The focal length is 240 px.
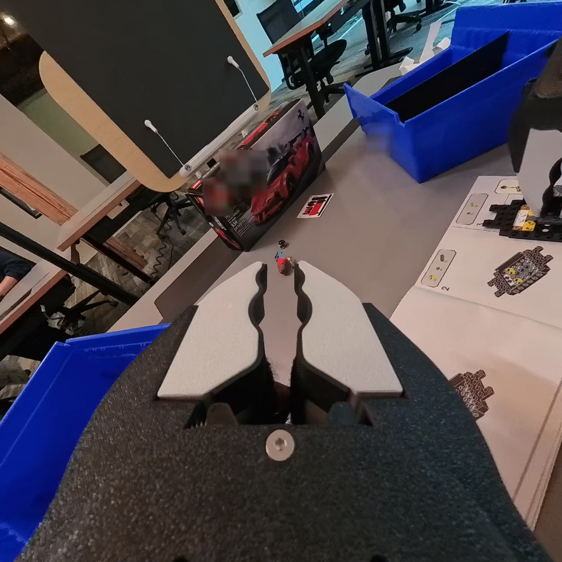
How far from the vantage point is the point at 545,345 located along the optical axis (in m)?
0.185

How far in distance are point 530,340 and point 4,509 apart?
23.26 inches

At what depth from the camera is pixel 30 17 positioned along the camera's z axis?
0.324 metres

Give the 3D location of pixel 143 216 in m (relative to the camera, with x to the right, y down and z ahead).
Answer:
(-2.181, -1.025, 3.768)

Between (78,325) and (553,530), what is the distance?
2.736 metres

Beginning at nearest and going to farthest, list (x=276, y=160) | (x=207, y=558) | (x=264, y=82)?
(x=207, y=558)
(x=276, y=160)
(x=264, y=82)

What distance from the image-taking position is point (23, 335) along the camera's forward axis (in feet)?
4.285

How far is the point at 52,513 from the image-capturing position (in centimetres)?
4.5

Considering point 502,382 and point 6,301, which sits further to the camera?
point 6,301

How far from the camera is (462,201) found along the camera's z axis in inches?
11.94

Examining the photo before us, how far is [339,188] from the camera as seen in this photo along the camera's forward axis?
453mm

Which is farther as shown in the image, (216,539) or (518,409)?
(518,409)

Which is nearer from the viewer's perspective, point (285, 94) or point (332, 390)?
point (332, 390)

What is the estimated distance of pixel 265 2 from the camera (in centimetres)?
406.8

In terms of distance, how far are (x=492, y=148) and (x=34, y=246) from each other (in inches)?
64.00

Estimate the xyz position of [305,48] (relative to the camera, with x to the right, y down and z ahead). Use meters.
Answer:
(0.210, -2.050, 2.084)

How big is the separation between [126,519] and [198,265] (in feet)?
1.722

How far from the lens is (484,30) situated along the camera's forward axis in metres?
0.370

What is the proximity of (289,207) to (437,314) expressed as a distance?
35.0 cm

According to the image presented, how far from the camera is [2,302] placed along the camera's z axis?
4.903 ft

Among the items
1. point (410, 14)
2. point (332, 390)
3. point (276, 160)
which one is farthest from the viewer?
point (410, 14)

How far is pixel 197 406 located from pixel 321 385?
0.034m

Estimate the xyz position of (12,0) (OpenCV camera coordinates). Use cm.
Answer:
(-35.6, -37.2, 31.4)
